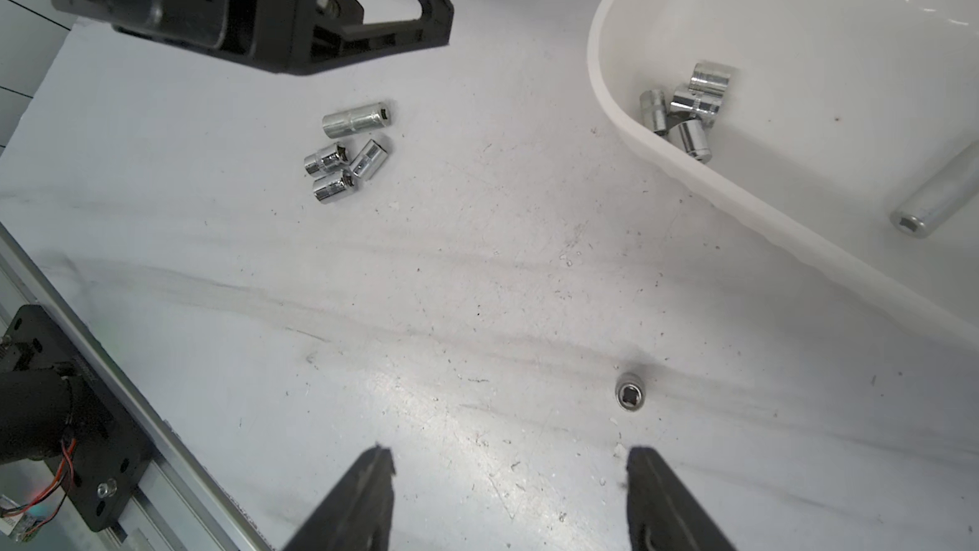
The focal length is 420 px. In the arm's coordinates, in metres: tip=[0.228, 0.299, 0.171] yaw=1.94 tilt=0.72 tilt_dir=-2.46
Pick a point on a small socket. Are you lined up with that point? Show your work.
Small socket: at (328, 158)
Spot straight below the gripper: (582, 386)
Offset right in the picture ≈ -0.179 m
Offset up in the picture ≈ 0.142 m
Picture right, in the arm's axes = (cos(yaw), sin(yaw)) = (cos(1.94), sin(1.94)) = (-0.361, 0.933)
Picture up, in the arm's axes = (-sin(yaw), cos(yaw)) = (-0.933, -0.361)
Move = offset right * picture right + offset up * picture up = -0.179 * (-0.361, 0.933) + 0.142 * (-0.933, -0.361) = (-0.068, -0.218) m
Target = tip + move = (0.228, 0.299) + (-0.068, -0.218) = (0.160, 0.081) m
Distance to move = sqrt((-0.068)^2 + (-0.218)^2) = 0.228 m
Lined up (within 0.02 m)? 0.228 >= 0.02, so no
